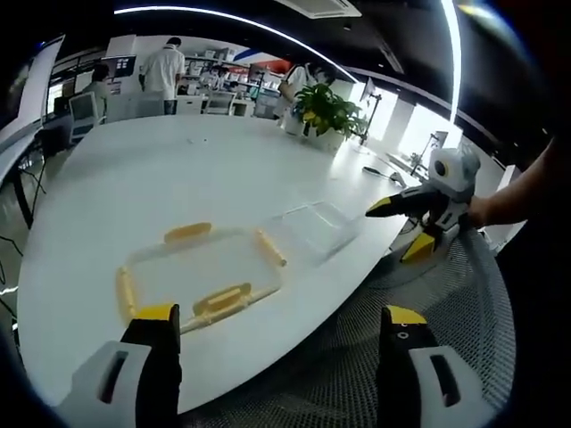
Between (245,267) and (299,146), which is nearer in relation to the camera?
(245,267)

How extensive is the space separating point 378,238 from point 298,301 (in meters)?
0.26

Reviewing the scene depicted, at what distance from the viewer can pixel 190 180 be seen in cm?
33.8

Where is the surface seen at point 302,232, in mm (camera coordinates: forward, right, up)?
(309, 33, -19)

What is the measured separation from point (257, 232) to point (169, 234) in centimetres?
12.8

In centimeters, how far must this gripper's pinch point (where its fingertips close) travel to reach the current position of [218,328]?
8.5

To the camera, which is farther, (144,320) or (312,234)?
(312,234)

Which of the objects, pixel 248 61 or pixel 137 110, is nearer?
pixel 137 110

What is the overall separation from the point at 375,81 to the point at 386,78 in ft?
1.83

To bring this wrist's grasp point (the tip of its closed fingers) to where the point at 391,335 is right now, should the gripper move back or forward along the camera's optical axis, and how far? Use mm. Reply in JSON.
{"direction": "back", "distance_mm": 54}

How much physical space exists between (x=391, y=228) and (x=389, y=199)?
0.19 meters

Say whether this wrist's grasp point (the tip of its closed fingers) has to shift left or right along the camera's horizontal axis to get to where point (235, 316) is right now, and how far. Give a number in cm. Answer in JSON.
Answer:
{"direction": "left", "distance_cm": 4.5}

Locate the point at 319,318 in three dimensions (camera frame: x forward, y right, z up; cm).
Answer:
(19.2, 4.2, -11.2)

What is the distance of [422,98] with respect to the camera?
3428 millimetres

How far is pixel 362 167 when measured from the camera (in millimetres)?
869

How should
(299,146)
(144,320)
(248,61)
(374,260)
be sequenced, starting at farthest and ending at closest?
(248,61) > (299,146) > (374,260) > (144,320)

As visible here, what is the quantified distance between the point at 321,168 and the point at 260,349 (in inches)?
22.61

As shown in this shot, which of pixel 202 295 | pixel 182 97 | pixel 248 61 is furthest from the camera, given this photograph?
pixel 248 61

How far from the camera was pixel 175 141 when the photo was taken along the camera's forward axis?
1.634 ft

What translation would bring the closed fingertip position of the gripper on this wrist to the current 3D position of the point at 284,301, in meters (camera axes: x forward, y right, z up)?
(0.074, 0.004, -0.041)

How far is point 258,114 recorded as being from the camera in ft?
7.96

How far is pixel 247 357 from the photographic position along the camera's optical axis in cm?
13.8

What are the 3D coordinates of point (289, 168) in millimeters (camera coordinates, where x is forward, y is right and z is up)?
(524, 19, 146)

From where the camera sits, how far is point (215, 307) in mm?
148

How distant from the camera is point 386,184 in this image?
77.4cm

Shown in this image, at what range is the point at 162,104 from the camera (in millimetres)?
993

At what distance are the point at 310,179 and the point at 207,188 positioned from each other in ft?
0.91
